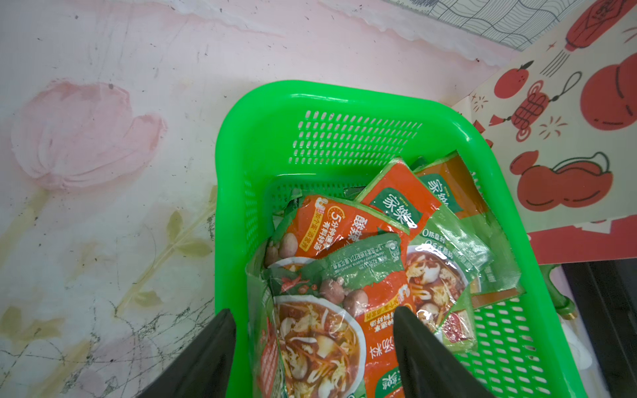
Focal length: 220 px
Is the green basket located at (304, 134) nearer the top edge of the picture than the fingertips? Yes.
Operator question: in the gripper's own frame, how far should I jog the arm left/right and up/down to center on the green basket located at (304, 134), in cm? left by 1; up by 4
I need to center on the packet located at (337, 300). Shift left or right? right
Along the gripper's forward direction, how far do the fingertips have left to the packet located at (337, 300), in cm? 5
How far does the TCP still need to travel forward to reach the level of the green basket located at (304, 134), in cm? 15
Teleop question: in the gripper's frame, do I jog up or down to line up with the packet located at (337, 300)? down
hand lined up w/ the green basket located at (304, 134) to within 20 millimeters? No.
